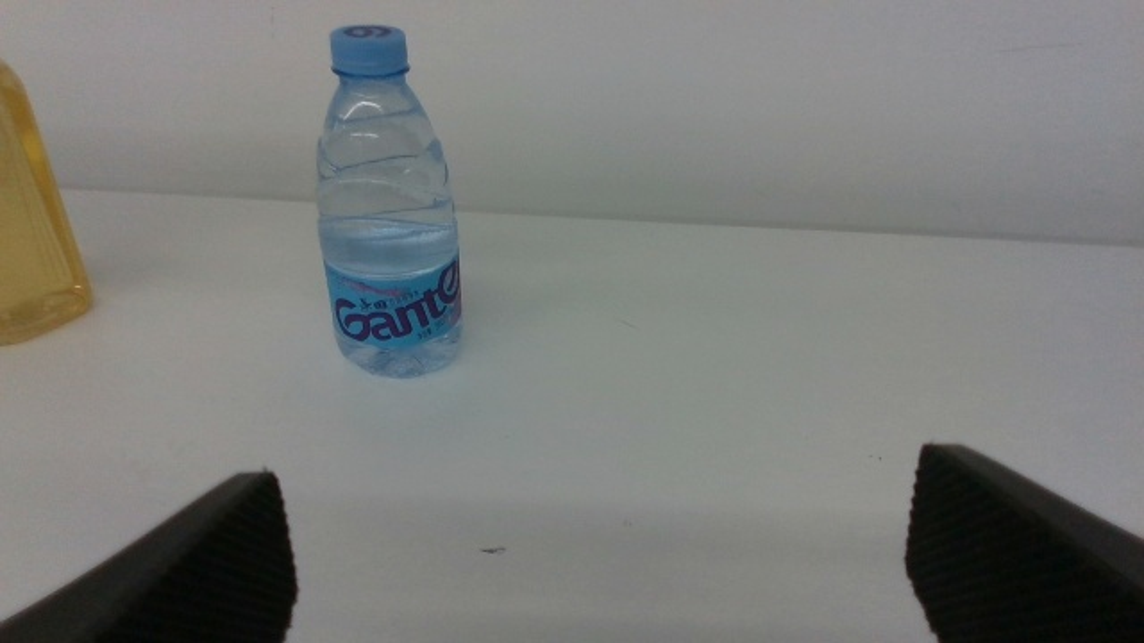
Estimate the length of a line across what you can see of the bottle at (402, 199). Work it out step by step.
Physical span ≈ 6.0 cm
Edge pixels: (318, 205), (448, 196)
Span in the image = √((448 − 318)² + (205 − 196)²) = 130 px
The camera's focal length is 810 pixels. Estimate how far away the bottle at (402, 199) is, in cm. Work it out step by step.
Depth = focal length × physical span ÷ span in the image = 810 × 6.0 ÷ 130 = 37.4 cm
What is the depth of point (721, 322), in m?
0.479
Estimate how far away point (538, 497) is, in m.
0.348
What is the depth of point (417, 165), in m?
0.370
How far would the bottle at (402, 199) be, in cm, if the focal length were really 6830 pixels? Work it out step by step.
Depth = focal length × physical span ÷ span in the image = 6830 × 6.0 ÷ 130 = 315.2 cm
